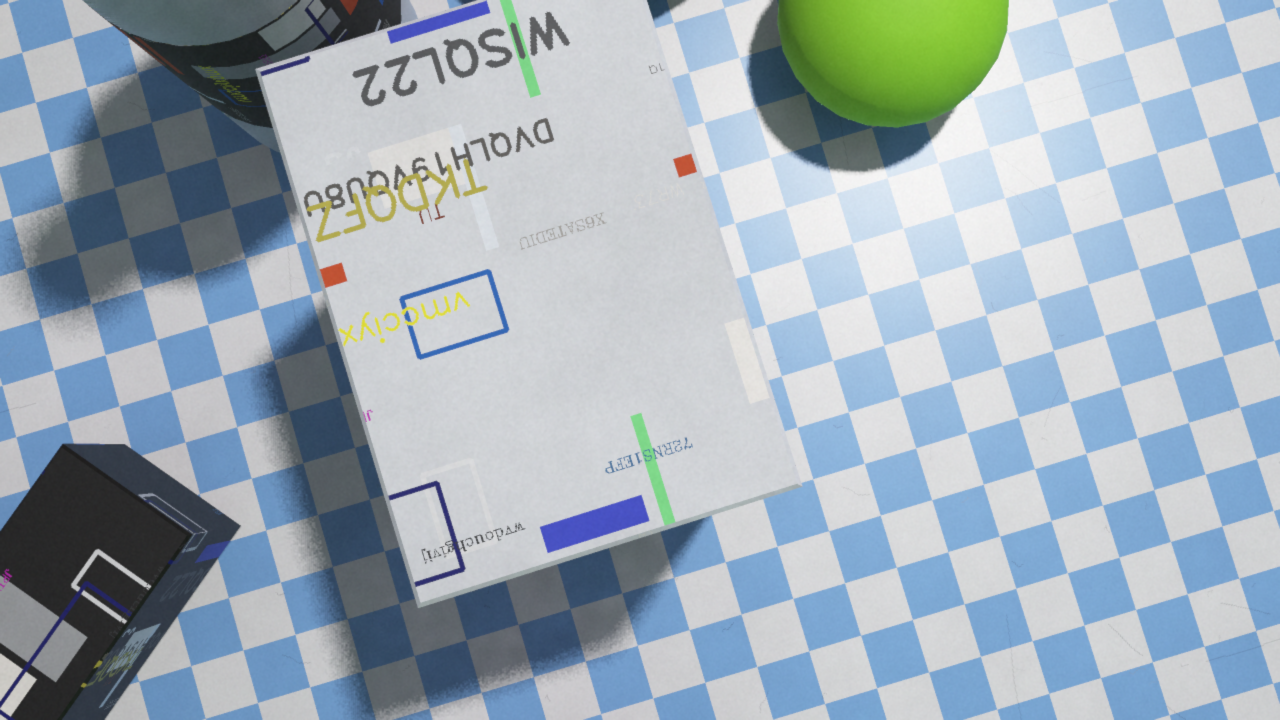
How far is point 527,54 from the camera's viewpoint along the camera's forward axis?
24.6 cm

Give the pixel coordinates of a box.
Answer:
(525, 285)

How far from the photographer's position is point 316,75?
0.806 feet

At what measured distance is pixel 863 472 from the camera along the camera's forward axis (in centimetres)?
40.1

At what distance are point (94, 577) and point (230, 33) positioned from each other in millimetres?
147

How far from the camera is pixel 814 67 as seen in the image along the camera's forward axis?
369 millimetres

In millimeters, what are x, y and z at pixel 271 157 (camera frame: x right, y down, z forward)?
(-105, -57, 407)

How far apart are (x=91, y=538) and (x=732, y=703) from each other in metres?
0.174

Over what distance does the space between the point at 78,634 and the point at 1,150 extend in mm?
144

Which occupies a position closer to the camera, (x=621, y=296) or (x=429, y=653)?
(x=621, y=296)

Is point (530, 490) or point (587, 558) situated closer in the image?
point (530, 490)

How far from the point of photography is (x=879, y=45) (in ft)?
1.168

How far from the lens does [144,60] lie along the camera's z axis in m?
0.409

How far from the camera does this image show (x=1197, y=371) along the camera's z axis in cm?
40.2

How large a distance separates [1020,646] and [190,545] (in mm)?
224

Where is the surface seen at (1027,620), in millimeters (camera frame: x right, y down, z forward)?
(107, 72, 398)

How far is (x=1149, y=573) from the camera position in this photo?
0.399 m

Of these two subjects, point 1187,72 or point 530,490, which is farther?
point 1187,72
